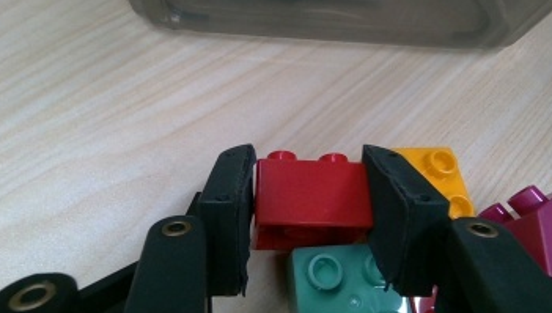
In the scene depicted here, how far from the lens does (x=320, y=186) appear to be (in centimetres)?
8.9

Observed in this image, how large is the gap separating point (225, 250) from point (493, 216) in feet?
0.320

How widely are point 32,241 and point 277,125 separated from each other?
95 millimetres

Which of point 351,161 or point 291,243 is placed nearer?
point 291,243

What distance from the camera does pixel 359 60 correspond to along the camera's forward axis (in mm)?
163

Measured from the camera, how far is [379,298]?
93 mm

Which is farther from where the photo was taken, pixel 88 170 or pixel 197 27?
pixel 197 27

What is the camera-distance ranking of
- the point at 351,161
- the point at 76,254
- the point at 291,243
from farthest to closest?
the point at 351,161 > the point at 76,254 > the point at 291,243

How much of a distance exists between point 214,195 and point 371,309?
5.3 centimetres

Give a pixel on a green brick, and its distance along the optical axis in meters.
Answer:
(342, 294), 0.092 meters

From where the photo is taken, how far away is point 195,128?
5.38 inches

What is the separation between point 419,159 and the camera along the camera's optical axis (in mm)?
115

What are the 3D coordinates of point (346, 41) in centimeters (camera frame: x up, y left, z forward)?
(5.5, -3.4, 16.3)

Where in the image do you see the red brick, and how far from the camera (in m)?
[310, 197], 0.086 m

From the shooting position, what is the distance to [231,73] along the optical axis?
152 mm

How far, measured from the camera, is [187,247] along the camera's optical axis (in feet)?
0.212

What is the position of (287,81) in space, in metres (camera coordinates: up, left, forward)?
(0.034, -0.005, 0.152)

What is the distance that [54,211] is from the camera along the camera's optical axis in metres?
0.116

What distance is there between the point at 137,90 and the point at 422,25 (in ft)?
0.431
